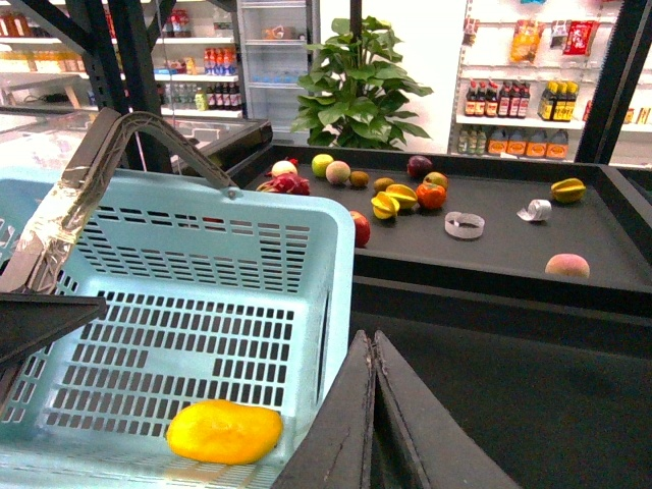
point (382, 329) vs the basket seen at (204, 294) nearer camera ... The basket seen at (204, 294).
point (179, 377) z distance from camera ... 50.9 cm.
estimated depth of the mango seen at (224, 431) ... 43.4 cm.
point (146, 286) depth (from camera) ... 55.5 cm.
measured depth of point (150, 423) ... 47.9 cm.
